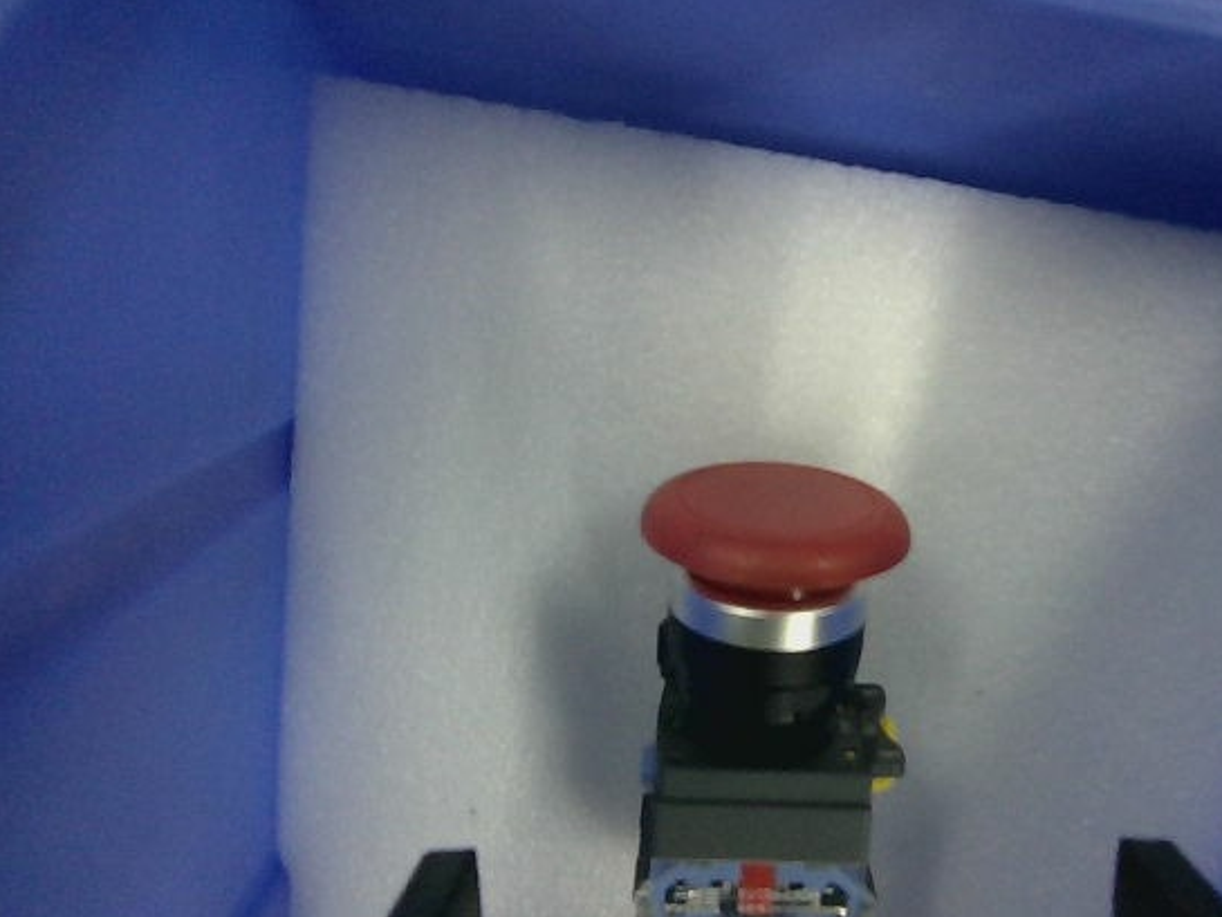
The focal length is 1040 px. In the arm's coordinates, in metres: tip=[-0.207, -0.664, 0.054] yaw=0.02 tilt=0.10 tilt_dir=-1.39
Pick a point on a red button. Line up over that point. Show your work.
Red button: pixel (767, 536)
Spot straight below the gripper: (792, 868)
Gap right in the picture: about -0.003 m
Gap up in the picture: about 0.053 m
Picture right, in the arm's axes = (cos(yaw), sin(yaw)) = (cos(0.02), sin(0.02)) = (1.000, 0.020)
Picture up, in the arm's axes = (-sin(yaw), cos(yaw)) = (-0.020, 1.000)
Move = gap right * picture right + gap up * picture up = -0.003 * (1.000, 0.020) + 0.053 * (-0.020, 1.000) = (-0.004, 0.053) m
New position = tip + move = (-0.207, -0.664) + (-0.004, 0.053) = (-0.211, -0.611) m
Distance to move = sqrt((-0.004)^2 + 0.053^2) = 0.053 m
Lined up already (within 0.02 m)? 0.053 >= 0.02, so no
